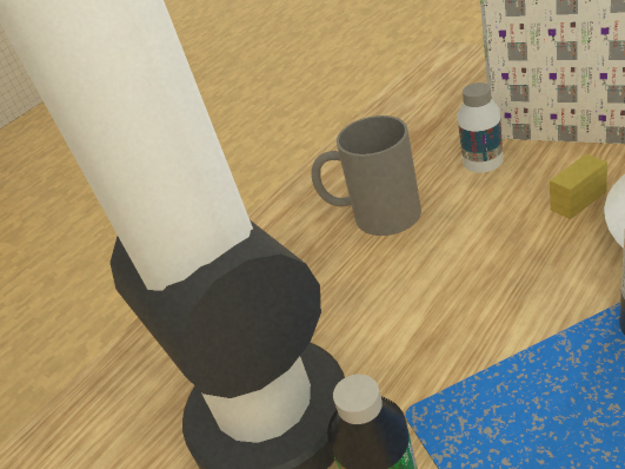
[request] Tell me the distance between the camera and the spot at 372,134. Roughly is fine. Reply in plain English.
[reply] About 77cm.
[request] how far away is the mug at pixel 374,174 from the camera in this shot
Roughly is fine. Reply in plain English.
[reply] It's about 72cm away.
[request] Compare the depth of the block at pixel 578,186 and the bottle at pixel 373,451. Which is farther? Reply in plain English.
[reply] I'd go with the block.
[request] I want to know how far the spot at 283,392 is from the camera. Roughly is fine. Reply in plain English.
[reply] Roughly 54cm.
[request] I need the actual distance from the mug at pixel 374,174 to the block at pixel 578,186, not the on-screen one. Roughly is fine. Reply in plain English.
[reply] Estimated: 20cm.
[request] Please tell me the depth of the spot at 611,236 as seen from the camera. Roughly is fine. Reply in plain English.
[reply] 69cm.
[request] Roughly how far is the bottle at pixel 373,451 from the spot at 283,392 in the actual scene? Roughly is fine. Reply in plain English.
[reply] It's about 10cm.
